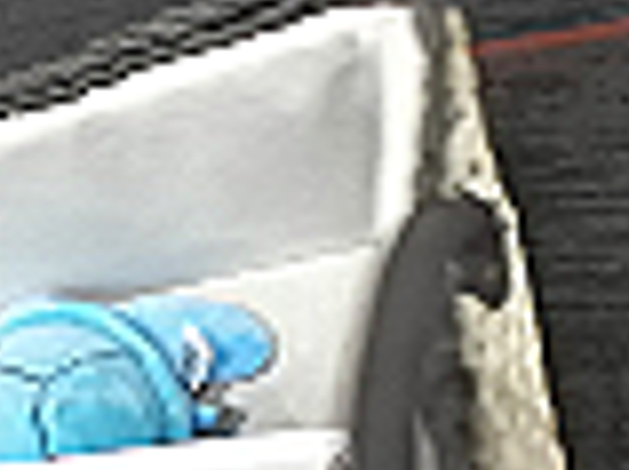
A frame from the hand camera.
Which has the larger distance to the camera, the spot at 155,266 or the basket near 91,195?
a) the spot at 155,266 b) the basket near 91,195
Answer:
a
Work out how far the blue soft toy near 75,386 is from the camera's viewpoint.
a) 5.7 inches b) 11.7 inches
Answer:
b
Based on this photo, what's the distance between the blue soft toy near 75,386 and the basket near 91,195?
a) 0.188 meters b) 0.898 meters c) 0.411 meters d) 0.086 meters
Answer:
d
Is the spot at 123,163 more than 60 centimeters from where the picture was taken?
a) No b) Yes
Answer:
a
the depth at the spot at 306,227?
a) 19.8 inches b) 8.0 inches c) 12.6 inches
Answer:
c
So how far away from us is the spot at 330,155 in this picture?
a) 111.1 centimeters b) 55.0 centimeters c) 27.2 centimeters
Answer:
c
